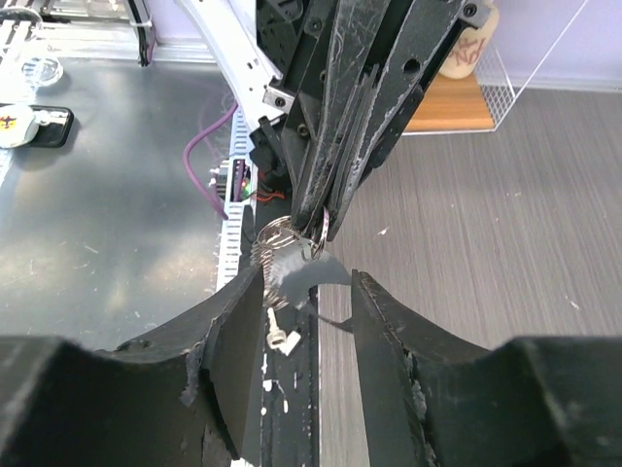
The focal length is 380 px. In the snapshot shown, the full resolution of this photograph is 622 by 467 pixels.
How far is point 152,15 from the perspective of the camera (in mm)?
670

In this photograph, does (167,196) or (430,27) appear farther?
(167,196)

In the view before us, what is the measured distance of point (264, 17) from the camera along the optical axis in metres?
0.303

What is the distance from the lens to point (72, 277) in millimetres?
514

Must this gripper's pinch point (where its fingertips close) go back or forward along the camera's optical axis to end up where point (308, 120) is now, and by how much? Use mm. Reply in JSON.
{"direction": "forward", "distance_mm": 36}

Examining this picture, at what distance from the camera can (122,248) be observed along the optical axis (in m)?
0.536

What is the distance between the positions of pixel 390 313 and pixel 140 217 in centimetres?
53.6

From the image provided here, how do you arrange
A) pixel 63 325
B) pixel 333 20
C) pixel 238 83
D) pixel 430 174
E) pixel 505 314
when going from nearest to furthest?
1. pixel 333 20
2. pixel 238 83
3. pixel 63 325
4. pixel 505 314
5. pixel 430 174

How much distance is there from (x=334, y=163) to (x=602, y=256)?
0.621 m

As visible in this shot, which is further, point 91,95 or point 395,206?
point 91,95

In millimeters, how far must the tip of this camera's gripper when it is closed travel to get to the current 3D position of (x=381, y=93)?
84

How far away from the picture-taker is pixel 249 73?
1.467 ft

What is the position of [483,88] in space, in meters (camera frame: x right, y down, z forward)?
(0.325, -0.276, 0.718)

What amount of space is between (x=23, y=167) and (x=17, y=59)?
0.778 ft

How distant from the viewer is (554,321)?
537mm

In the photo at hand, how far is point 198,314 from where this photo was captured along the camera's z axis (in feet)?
0.321

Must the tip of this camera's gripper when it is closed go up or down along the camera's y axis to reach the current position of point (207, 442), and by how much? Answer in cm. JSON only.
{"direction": "down", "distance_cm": 2.4}

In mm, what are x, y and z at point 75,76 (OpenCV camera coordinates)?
(-419, -276, 664)

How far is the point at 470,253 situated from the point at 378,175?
0.614 ft

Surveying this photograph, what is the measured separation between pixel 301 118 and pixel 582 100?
0.771 metres

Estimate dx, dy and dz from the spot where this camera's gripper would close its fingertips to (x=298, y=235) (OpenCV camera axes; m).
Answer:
(-0.003, -0.017, 0.010)

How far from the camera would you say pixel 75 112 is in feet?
2.071

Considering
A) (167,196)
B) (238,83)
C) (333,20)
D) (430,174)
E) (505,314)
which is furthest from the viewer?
(430,174)

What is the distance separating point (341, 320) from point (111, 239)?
0.346 m

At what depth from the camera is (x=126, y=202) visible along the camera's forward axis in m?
0.567

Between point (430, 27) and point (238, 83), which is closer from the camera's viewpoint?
point (430, 27)

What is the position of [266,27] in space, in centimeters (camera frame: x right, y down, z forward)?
(-3.7, -16.7, 30.7)
